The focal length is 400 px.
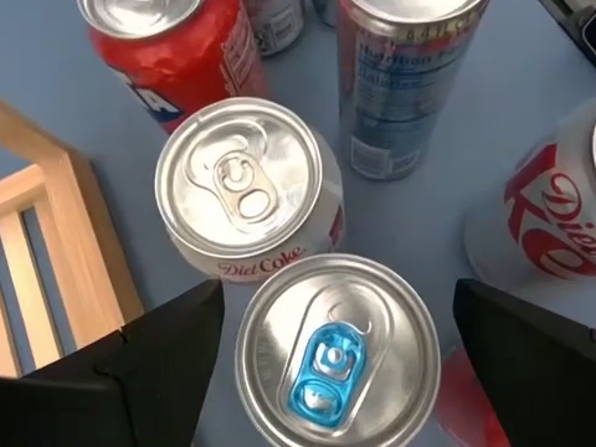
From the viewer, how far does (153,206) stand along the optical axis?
260 millimetres

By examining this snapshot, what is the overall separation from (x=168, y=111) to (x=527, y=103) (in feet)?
0.711

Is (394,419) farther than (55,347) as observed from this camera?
No

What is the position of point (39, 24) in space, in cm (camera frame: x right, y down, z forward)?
(-20.5, -15.8, 31.9)

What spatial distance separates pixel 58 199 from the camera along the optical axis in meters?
0.241

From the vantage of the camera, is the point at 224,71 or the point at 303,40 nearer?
the point at 224,71

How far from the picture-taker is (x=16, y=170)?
11.03 inches

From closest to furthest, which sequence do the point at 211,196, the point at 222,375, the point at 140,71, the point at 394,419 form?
the point at 394,419
the point at 211,196
the point at 140,71
the point at 222,375

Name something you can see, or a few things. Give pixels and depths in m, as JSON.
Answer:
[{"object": "Diet Coke can", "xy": [251, 186], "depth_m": 0.126}, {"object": "tall slim silver-and-blue can", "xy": [405, 81], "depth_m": 0.151}, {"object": "red Fanta can", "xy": [169, 50], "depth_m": 0.154}]

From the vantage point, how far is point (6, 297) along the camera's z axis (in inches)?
9.98

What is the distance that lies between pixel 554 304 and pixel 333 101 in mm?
179

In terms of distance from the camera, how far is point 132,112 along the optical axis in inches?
11.16

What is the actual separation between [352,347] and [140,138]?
23.3 centimetres

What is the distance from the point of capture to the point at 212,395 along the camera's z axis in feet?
0.731

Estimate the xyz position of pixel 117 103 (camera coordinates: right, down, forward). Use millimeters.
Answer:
(-129, -85, 287)

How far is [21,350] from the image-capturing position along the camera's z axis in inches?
9.51

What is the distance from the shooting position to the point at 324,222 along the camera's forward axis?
5.16 inches

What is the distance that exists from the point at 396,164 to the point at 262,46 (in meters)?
0.125
